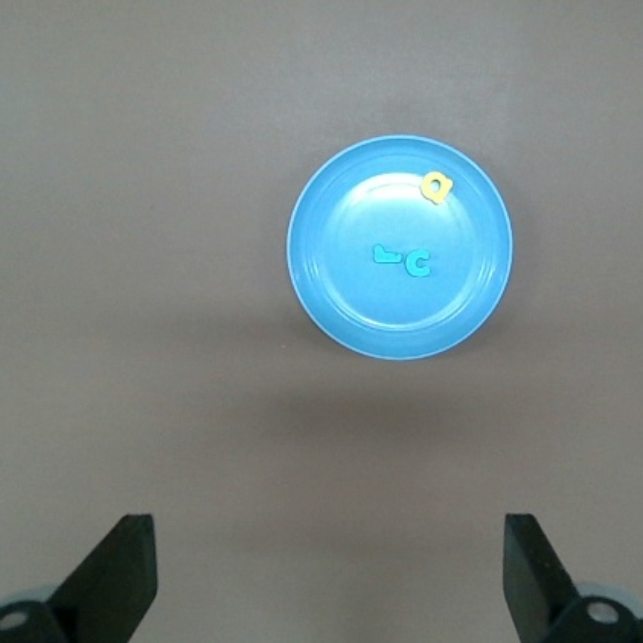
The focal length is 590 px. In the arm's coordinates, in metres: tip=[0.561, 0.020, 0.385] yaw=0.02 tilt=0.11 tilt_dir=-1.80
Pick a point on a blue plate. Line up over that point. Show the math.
Blue plate: at (399, 243)
Spot straight below the gripper: (369, 288)
Gap right in the image ≈ 0.029 m
Gap up in the image ≈ 0.040 m
Image right, in the arm's axes = (cos(yaw), sin(yaw)) = (cos(0.02), sin(0.02)) = (1.000, 0.020)
Image up, in the arm's axes = (-sin(yaw), cos(yaw)) = (-0.020, 1.000)
Move = gap right * image right + gap up * image up = 0.029 * (1.000, 0.020) + 0.040 * (-0.020, 1.000) = (0.028, 0.041) m
New position = tip + move = (0.561, 0.020) + (0.028, 0.041) = (0.589, 0.061) m
Distance to move = sqrt(0.028^2 + 0.041^2) = 0.050 m
Lined up already (within 0.02 m)? 0.050 >= 0.02, so no
